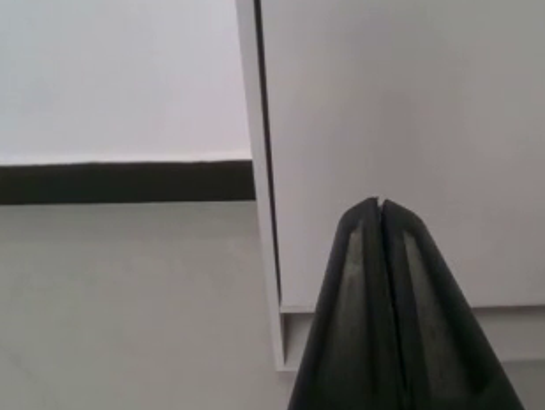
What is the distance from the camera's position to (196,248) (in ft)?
2.645

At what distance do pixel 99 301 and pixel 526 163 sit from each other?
562 mm

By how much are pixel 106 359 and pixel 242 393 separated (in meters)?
0.174

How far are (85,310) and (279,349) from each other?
0.904ft

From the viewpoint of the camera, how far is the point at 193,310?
75.0 centimetres

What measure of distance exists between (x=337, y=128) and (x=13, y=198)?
60.8 cm

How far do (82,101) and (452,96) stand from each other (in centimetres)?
51.3

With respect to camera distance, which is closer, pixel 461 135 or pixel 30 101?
pixel 461 135

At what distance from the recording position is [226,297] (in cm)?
75.8

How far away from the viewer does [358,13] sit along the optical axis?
34.1 centimetres

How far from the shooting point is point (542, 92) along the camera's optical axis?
1.247ft

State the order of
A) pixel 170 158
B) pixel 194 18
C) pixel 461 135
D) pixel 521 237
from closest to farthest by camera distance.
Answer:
pixel 461 135, pixel 521 237, pixel 194 18, pixel 170 158

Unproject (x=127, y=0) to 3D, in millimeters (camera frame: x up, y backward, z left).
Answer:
(220, -653, 156)

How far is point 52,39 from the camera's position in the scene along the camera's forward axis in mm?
689

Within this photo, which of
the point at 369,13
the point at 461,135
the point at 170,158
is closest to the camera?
the point at 369,13

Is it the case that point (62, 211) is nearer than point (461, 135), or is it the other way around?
point (461, 135)

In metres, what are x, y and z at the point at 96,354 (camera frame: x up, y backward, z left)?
(-0.185, -0.720, 0.218)

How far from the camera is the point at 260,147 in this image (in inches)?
16.26

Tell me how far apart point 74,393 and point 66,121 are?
1.116 feet

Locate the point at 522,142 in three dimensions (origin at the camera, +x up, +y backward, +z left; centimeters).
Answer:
(4.7, -41.4, -18.5)

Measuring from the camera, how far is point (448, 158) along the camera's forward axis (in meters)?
0.426

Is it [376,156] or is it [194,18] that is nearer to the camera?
[376,156]

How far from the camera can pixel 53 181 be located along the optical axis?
0.827 m
